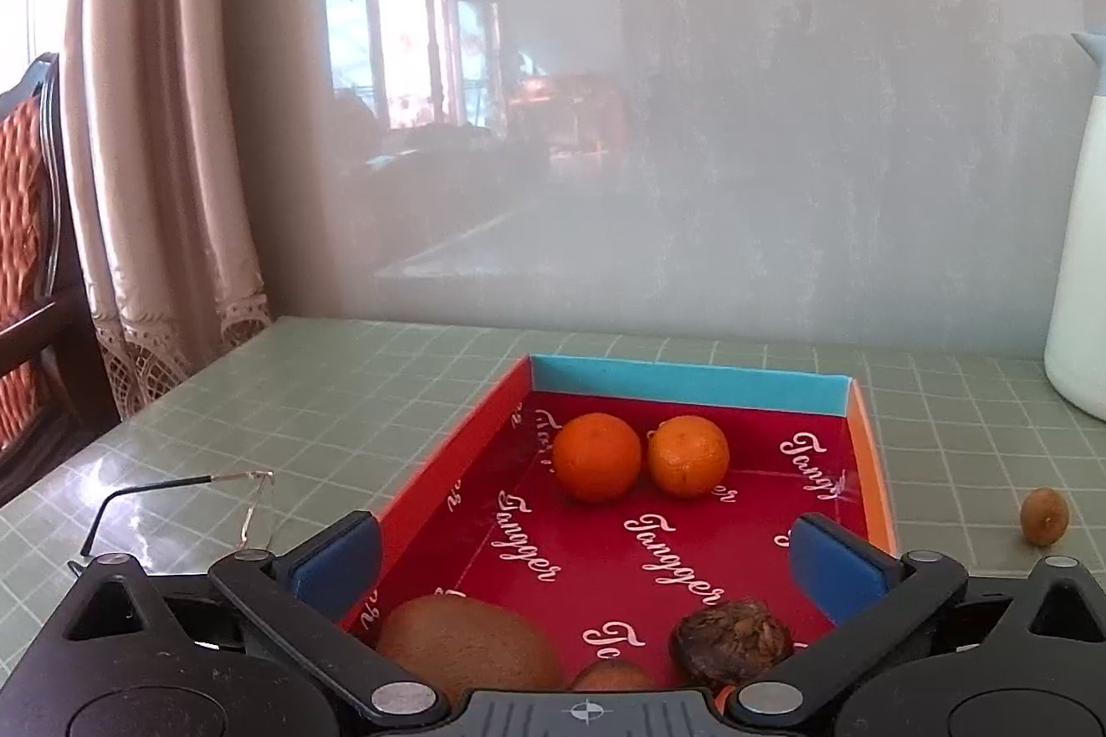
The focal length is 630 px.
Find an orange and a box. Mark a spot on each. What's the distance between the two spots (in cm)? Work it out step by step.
Orange: pixel (595, 452), depth ≈ 27.8 cm
Box: pixel (483, 523), depth ≈ 28.0 cm
Gap across the image ≈ 6.1 cm
Depth gap = 28.0 - 27.8 = 0.2 cm
Straight-line distance = √(gap across the image² + depth gap²) = √(6.1² + 0.2²) = 6.1 cm
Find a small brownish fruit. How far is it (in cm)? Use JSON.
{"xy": [1046, 515], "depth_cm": 22.6}
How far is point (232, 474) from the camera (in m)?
0.305
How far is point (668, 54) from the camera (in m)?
0.441
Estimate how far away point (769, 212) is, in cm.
46.6
